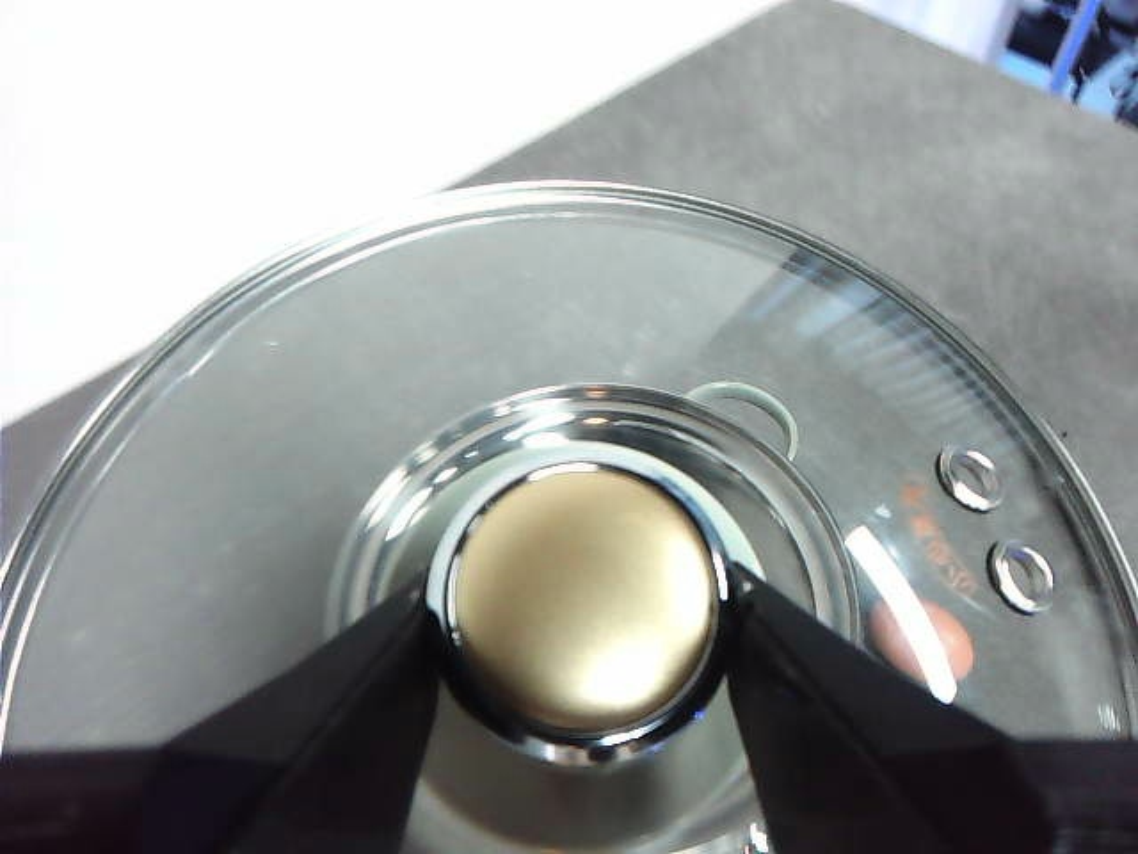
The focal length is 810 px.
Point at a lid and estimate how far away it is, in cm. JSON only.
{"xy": [251, 490], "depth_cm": 48.4}
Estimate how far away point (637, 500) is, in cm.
11.2
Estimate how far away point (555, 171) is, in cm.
76.2
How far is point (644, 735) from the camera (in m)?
0.10
